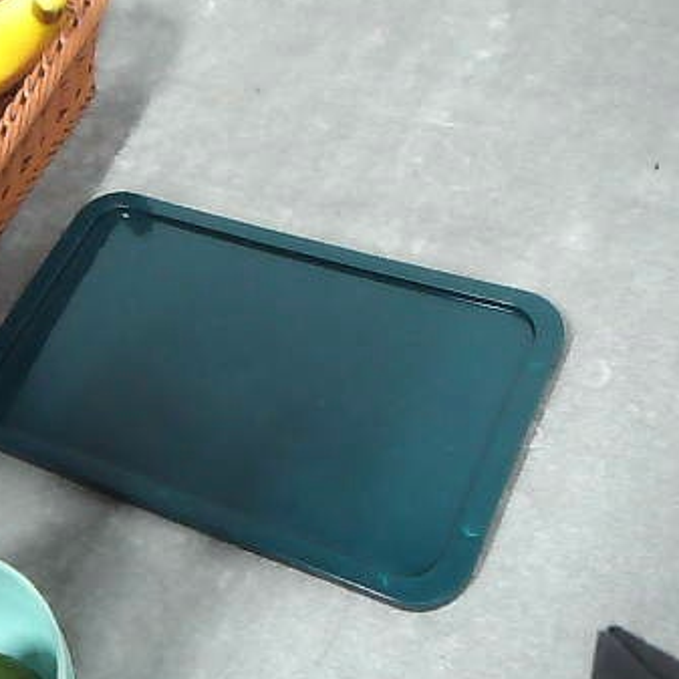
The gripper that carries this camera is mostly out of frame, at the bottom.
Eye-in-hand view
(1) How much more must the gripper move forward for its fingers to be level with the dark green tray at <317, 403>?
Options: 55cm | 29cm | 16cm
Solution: 29cm
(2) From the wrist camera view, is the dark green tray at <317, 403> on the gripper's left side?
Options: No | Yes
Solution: No
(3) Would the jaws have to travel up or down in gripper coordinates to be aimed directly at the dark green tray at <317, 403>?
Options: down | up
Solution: down
